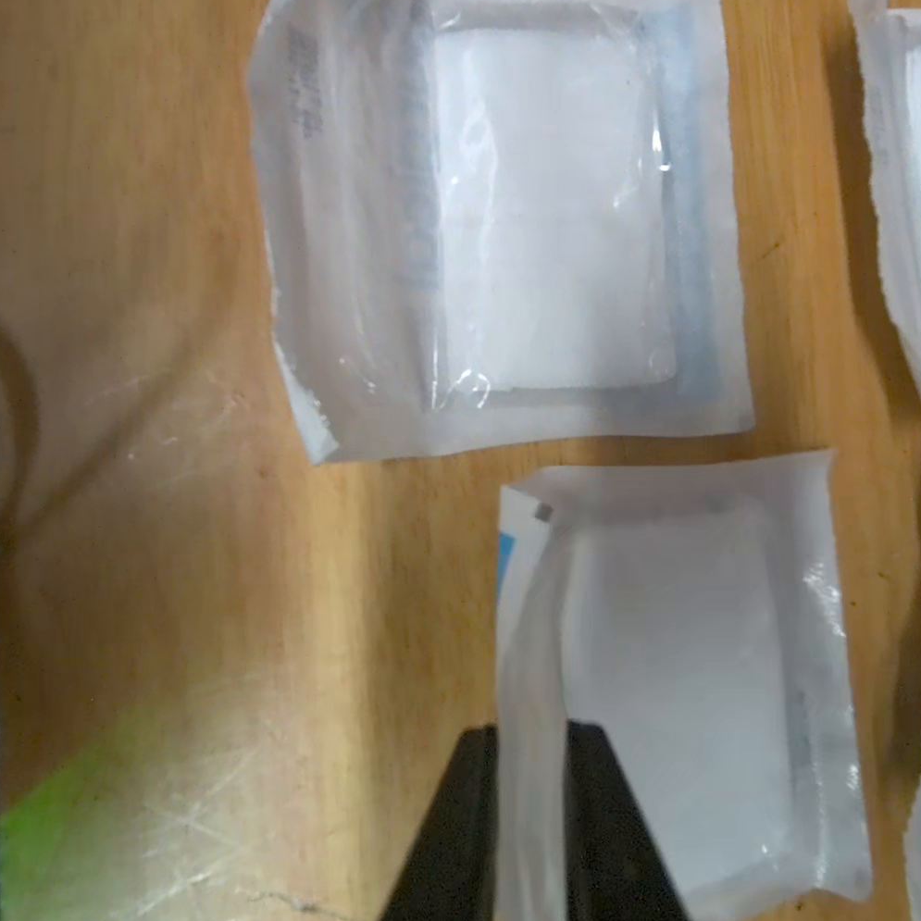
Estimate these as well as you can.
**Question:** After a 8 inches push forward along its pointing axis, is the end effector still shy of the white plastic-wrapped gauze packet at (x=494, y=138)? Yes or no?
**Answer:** no

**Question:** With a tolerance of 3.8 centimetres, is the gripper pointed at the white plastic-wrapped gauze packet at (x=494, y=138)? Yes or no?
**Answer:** no

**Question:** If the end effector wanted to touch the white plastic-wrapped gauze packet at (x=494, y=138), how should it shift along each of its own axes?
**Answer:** left 0.2 inches, up 3.0 inches, forward 3.3 inches

